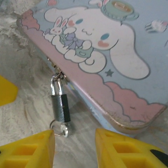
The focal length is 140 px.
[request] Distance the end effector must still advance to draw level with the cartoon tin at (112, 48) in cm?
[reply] 3.7
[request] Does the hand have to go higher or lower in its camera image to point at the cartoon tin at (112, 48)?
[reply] up
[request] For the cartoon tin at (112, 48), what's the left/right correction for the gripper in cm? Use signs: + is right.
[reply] 2.8
